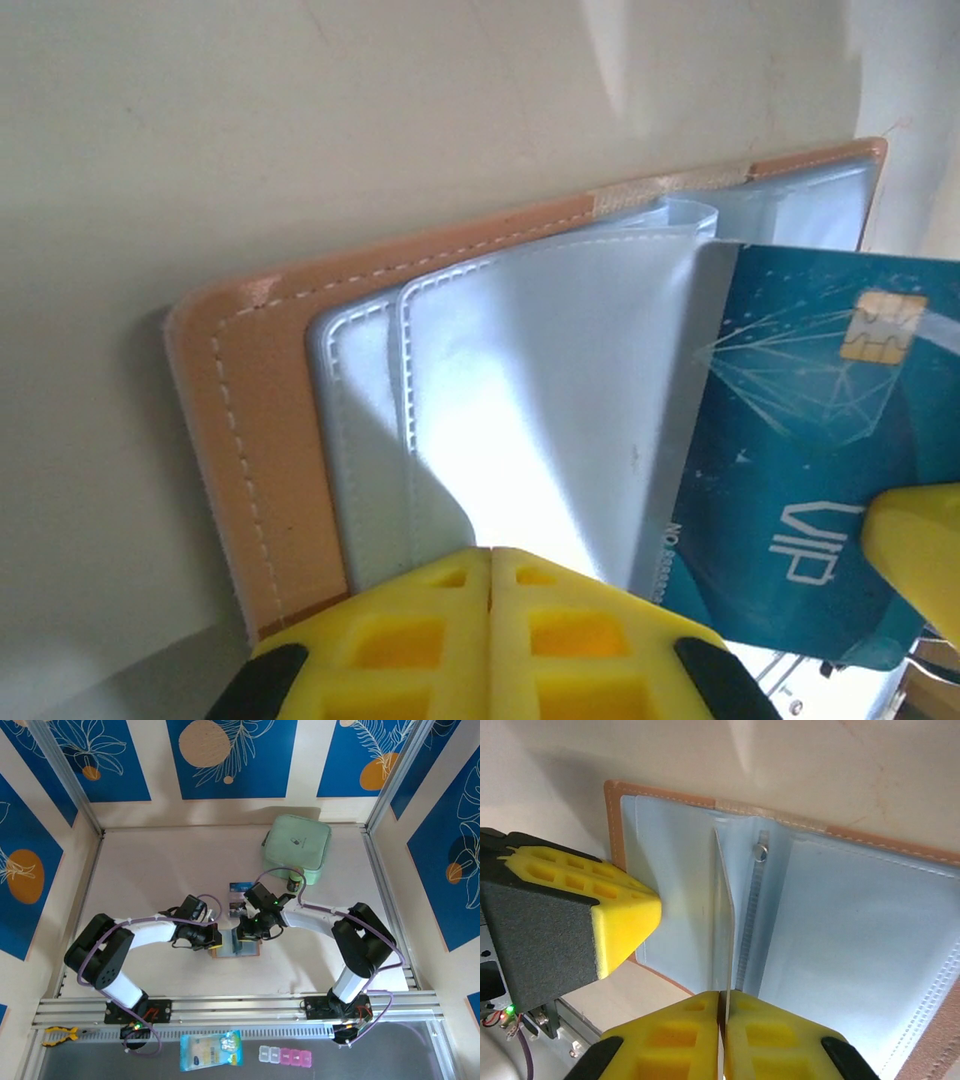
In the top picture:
How much space is there between your fingertips and the credit card @ (796, 436)?

2.5 in

need to line up on the card holder @ (278, 452), how much each way

Left by 1.0 in / up by 1.3 in

vertical offset, wrist-cam image, gripper line to the metallic gold chip @ (885, 324)

Up by 1.3 in

What's the camera depth reading for the metallic gold chip @ (885, 324)?

3.9 in

which way to nudge the arm for the metallic gold chip @ (885, 324), left or right

Right

